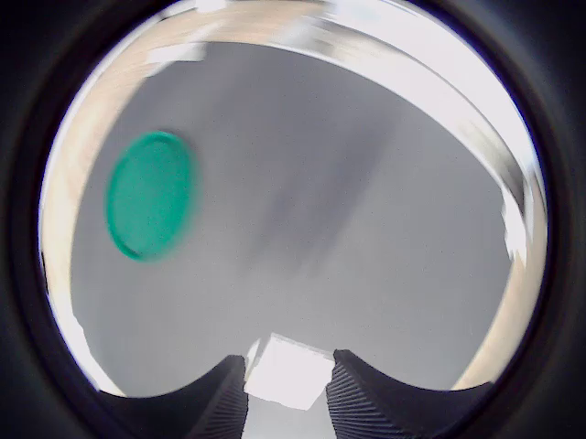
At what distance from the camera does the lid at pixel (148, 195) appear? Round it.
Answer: Estimated at 14 centimetres.
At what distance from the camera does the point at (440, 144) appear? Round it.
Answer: Estimated at 14 centimetres.
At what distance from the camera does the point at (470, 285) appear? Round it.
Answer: Estimated at 13 centimetres.
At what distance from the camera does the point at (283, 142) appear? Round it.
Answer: Estimated at 14 centimetres.
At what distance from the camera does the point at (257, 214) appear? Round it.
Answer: Estimated at 14 centimetres.
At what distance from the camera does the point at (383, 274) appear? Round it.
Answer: Estimated at 13 centimetres.
